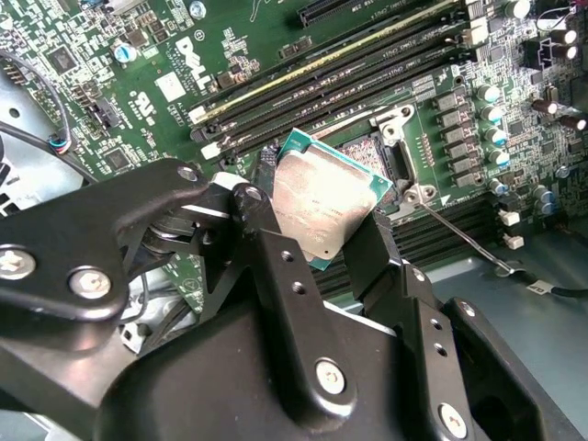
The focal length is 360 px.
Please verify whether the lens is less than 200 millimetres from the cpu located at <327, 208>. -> Yep
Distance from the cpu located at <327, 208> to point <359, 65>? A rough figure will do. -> Around 94 millimetres
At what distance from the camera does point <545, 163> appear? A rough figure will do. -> Around 226 millimetres
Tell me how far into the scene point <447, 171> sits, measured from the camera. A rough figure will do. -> Around 227 millimetres
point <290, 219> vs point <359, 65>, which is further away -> Point <359, 65>
